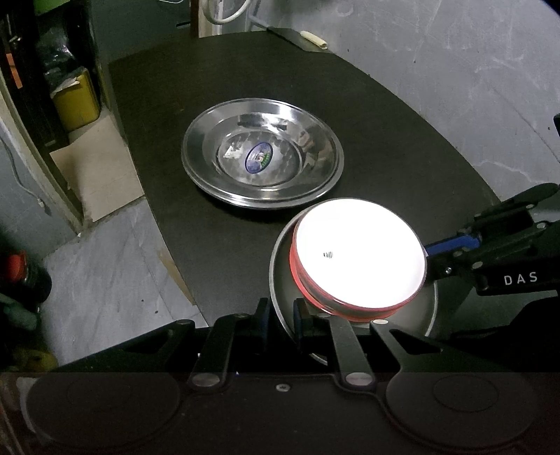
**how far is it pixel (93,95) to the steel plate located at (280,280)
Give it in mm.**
1816

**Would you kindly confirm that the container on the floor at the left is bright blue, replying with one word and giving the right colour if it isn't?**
Yellow

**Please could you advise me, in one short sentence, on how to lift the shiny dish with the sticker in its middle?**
Hold it firmly by its wide rim and keep it level as you lift it.

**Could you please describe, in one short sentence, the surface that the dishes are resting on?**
They are resting on a dark table with a smooth top.

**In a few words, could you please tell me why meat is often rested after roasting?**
To help it keep its juices

